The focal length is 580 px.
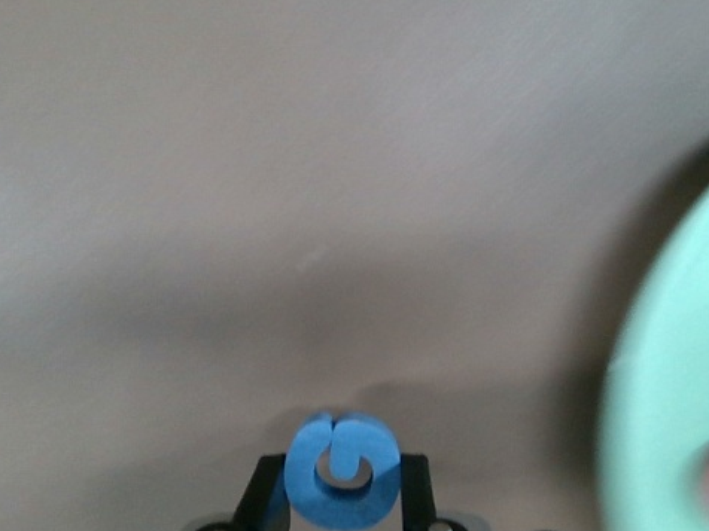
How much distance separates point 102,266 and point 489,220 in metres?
0.115

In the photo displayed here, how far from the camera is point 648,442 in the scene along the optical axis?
16.5cm

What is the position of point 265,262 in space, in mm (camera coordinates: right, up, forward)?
(-26, 1, 171)

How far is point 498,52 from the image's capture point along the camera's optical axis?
6.29 inches

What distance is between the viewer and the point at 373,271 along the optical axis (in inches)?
6.68

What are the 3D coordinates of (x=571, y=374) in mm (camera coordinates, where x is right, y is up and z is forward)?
(65, -33, 169)

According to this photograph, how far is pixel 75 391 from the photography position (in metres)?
0.180

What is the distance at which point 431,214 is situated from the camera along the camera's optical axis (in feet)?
0.547

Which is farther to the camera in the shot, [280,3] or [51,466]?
[51,466]

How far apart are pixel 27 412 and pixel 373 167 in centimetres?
13.1

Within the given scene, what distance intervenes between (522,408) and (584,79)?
0.097m

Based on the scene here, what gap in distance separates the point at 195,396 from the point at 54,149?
0.084 m

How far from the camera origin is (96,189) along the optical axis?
0.171 metres

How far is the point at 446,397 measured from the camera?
0.568 feet

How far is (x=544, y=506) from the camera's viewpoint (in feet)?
0.575

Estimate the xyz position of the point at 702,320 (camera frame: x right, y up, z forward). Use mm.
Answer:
(101, -16, 161)

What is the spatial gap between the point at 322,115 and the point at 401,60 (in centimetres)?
2.7

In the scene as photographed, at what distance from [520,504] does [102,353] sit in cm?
13.7

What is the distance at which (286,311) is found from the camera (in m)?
0.173

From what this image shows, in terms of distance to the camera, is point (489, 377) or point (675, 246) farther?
point (489, 377)
